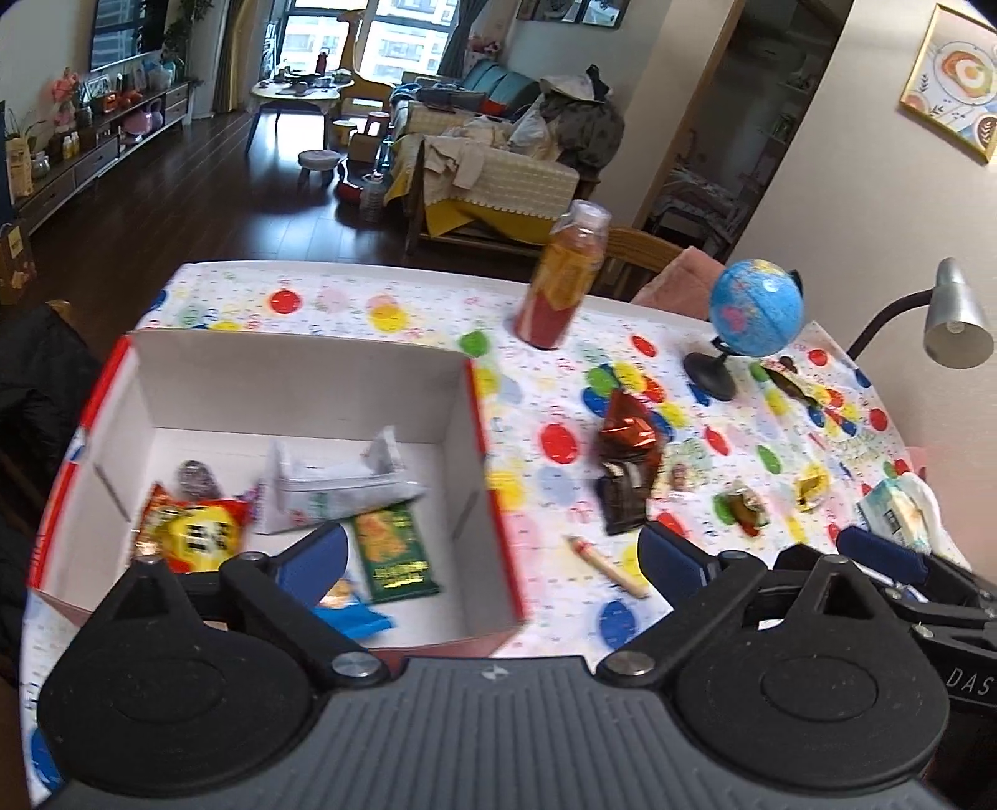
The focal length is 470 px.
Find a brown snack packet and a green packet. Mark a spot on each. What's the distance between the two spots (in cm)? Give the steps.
Brown snack packet: at (627, 471), depth ≈ 41.4 cm
Green packet: at (393, 552), depth ≈ 32.7 cm
Gap in the image plane ≈ 20.1 cm
Depth gap = 41.4 − 32.7 = 8.7 cm
Distance = √(gap in the image plane² + depth gap²) = √(20.1² + 8.7²) = 21.9 cm
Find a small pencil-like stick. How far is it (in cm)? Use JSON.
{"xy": [608, 564], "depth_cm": 37.8}
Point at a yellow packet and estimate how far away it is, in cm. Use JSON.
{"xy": [194, 536], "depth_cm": 23.7}
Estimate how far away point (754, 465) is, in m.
0.54
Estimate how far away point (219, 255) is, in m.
1.74
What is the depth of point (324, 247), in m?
1.98
